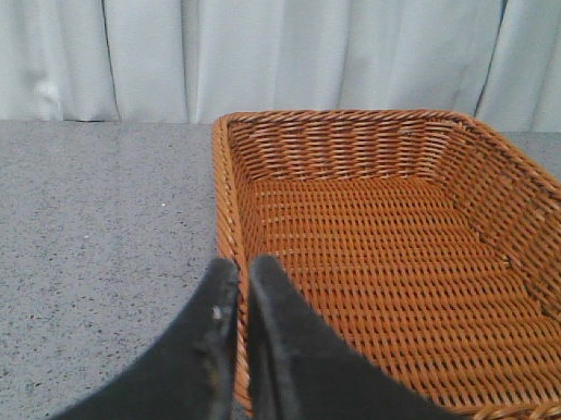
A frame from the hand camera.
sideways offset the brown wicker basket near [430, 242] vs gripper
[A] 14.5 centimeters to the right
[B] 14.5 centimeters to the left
[A]
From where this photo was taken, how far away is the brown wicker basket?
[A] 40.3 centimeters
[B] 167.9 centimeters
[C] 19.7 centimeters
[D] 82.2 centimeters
[A]
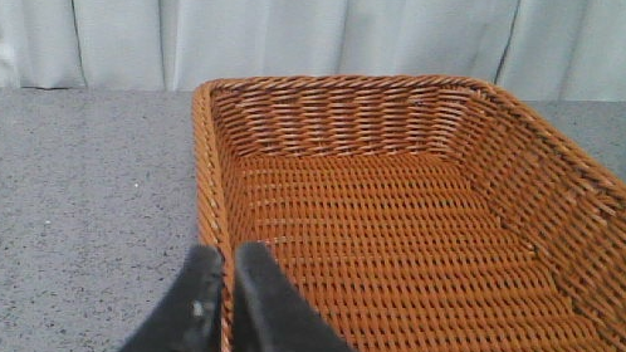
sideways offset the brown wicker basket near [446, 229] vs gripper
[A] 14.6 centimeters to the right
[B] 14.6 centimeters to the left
[A]
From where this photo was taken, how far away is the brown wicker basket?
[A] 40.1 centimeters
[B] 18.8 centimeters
[A]
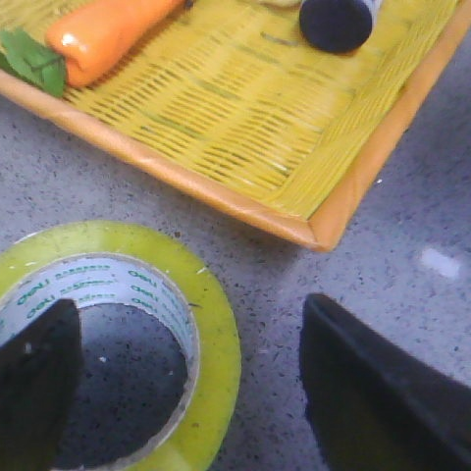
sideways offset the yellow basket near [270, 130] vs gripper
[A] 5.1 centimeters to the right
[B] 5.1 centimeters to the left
[A]
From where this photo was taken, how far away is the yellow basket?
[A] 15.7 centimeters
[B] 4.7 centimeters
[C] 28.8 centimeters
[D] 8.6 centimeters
[C]
